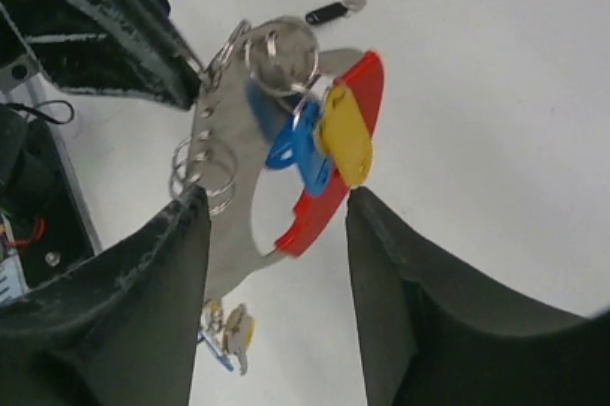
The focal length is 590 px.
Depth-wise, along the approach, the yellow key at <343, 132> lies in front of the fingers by 45 mm.
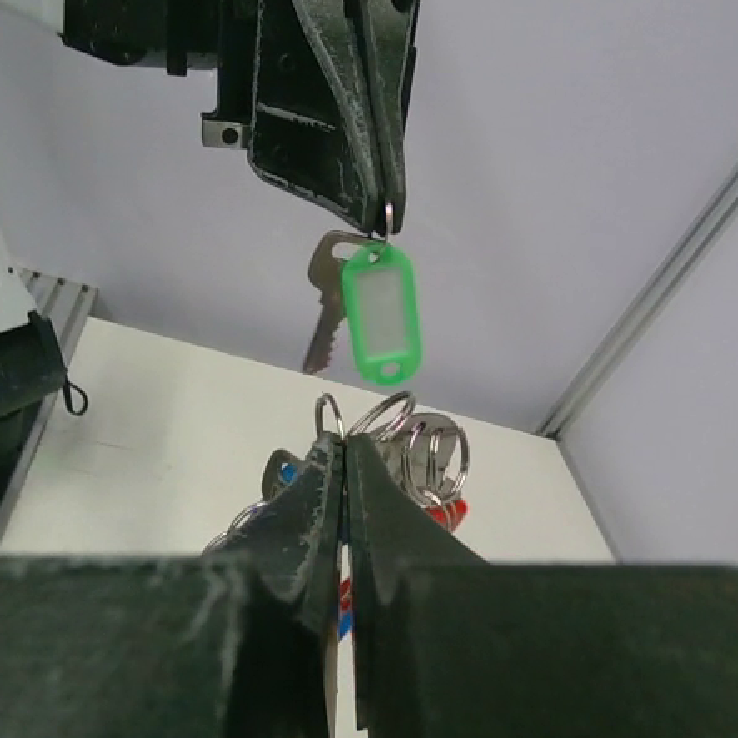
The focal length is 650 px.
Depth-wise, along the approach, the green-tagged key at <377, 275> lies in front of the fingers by 60 mm.
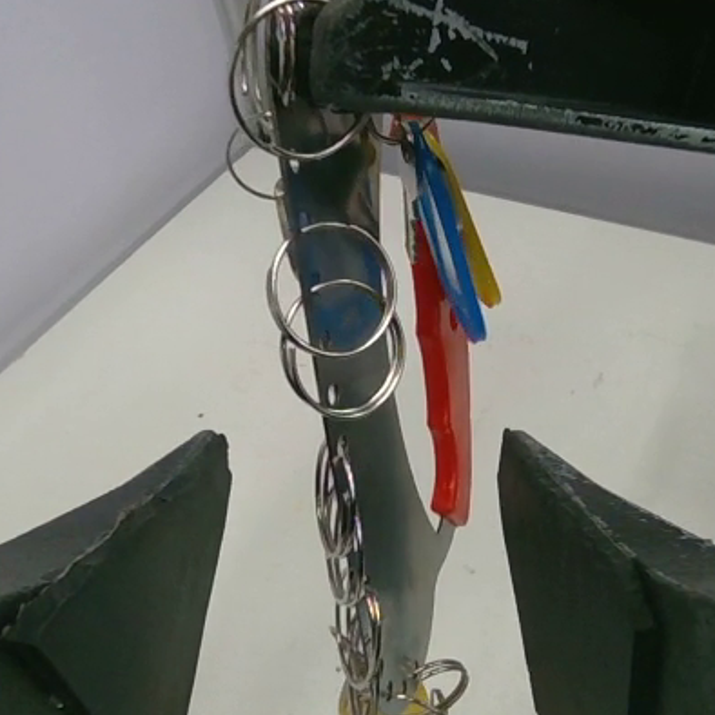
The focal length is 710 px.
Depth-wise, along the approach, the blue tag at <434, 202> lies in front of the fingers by 21 mm.
